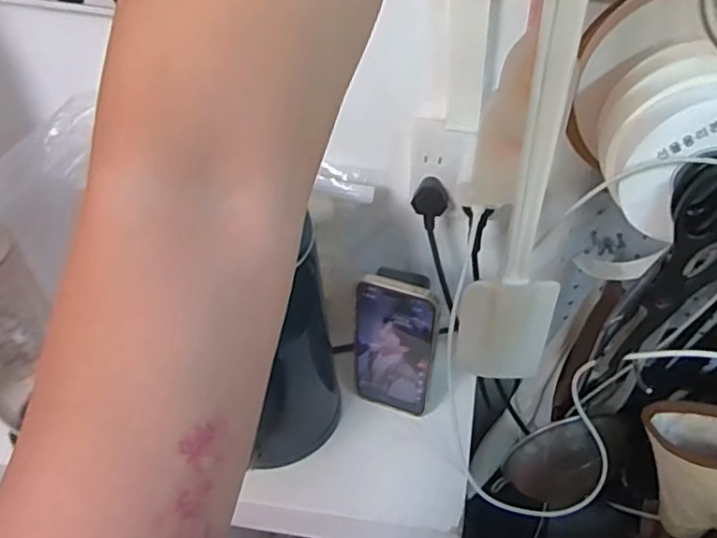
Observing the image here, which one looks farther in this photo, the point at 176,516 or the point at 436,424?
the point at 436,424

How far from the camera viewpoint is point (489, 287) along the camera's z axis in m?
0.404

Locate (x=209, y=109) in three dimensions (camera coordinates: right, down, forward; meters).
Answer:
(-0.042, -0.045, 0.180)

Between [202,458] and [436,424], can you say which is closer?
[202,458]

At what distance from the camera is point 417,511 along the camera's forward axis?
54.8 centimetres

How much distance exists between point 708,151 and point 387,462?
39.6 cm

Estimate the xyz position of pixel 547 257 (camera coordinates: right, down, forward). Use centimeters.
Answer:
(19.7, -1.2, 62.2)

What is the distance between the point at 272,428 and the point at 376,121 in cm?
30.6

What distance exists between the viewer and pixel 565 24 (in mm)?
281

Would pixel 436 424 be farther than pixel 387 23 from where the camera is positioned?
Yes

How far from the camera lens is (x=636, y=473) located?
62.7 centimetres

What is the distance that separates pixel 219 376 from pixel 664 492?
1.729 ft

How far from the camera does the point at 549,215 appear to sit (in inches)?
22.75

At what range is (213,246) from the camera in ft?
0.618

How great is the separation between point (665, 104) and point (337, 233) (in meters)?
0.357

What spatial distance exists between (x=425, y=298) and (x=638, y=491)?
338 millimetres

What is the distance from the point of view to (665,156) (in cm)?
35.5

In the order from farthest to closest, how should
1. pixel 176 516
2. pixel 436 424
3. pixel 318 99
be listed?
pixel 436 424
pixel 318 99
pixel 176 516

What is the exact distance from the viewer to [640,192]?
0.375m

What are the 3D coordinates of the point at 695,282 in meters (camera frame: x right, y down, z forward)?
(0.226, 0.008, 0.390)

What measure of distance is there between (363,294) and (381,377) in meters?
0.105

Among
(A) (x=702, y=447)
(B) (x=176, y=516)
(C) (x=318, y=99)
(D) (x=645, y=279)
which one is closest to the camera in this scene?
(B) (x=176, y=516)

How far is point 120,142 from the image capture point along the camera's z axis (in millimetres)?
188
